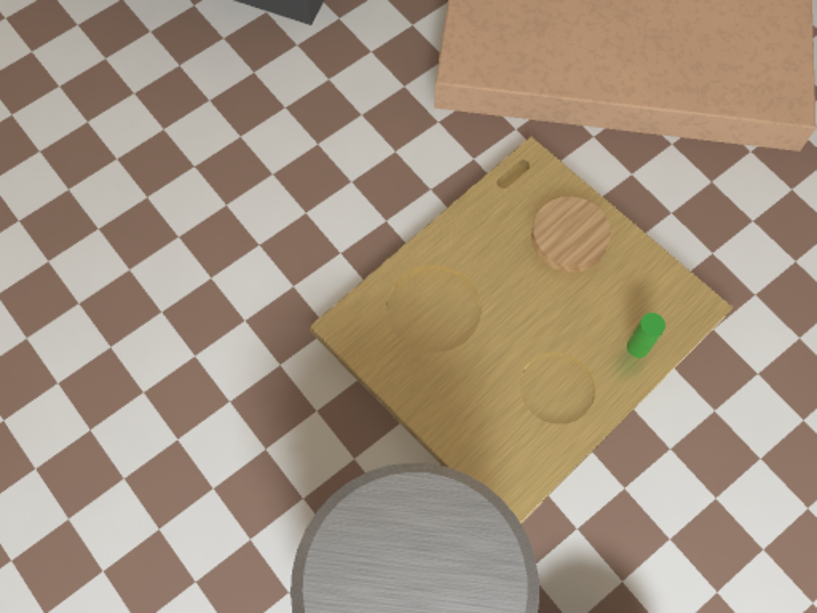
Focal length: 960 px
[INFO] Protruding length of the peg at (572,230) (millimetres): 7 mm
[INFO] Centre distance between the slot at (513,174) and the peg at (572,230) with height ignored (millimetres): 41 mm
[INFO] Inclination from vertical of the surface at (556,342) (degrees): 90 deg
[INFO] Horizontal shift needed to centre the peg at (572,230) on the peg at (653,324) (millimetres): 59 mm
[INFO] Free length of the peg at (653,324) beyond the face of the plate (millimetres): 27 mm
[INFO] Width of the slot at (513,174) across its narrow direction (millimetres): 6 mm
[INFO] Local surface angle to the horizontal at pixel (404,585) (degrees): 0 deg
